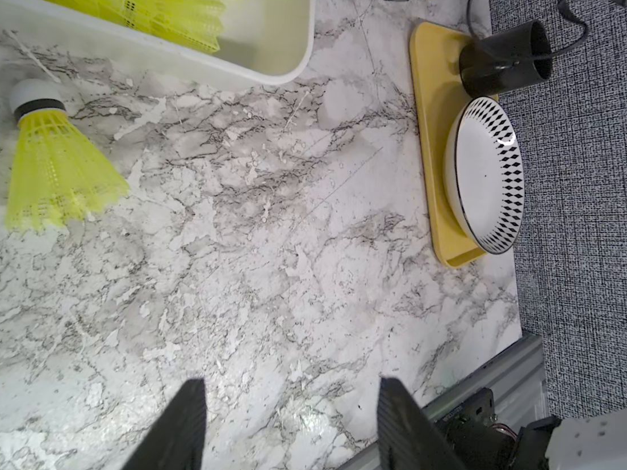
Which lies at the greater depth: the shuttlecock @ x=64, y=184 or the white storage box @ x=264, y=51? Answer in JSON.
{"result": "white storage box"}
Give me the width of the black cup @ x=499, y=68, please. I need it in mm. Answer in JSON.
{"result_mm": 76}
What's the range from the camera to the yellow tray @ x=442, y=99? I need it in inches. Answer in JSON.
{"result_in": 20.8}
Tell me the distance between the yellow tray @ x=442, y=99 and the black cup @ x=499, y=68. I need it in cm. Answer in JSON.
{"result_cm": 8.6}
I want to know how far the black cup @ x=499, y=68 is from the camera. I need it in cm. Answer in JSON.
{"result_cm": 52.4}
